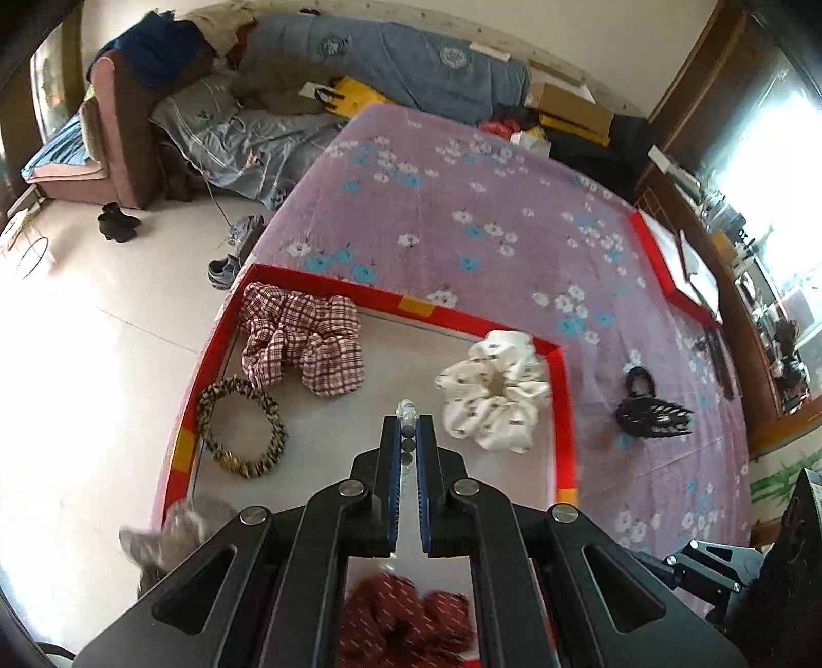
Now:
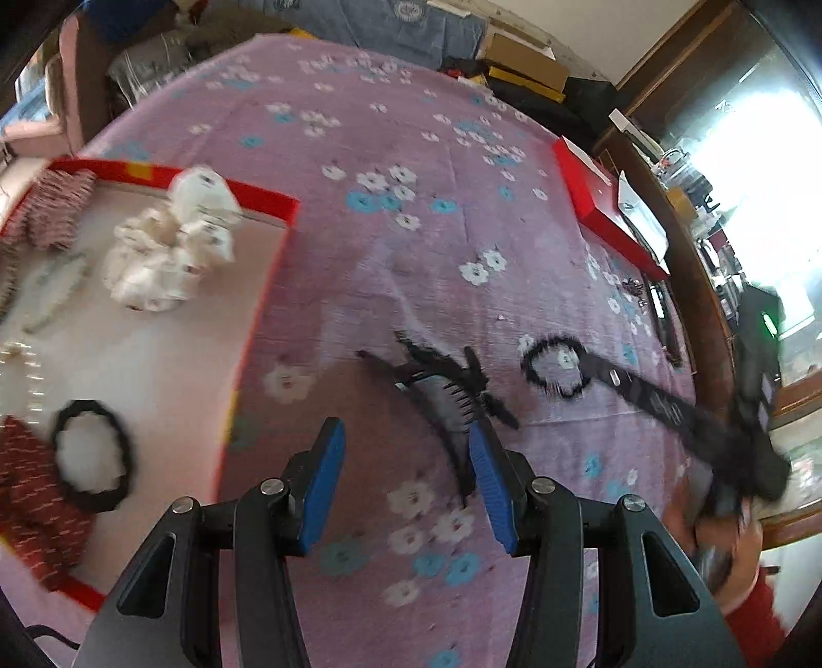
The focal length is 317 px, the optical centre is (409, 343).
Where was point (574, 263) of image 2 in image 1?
[668, 340]
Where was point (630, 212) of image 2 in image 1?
[694, 278]
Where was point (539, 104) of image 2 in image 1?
[588, 150]
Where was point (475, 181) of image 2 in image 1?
[609, 285]
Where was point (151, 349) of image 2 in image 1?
[492, 475]
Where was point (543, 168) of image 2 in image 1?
[634, 249]
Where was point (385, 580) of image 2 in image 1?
hidden
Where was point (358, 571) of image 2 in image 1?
hidden
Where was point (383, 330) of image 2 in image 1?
[602, 425]
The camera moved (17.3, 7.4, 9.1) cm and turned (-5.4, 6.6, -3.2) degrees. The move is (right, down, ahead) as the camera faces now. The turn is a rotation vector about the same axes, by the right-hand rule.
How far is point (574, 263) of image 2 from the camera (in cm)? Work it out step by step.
Same point in image 1: (668, 340)
Lens distortion: too large to triangulate
Estimated depth ≈ 32.8 cm
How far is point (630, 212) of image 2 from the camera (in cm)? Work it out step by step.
Same point in image 1: (694, 278)
Lens distortion: too large to triangulate
Estimated depth ≈ 41.4 cm
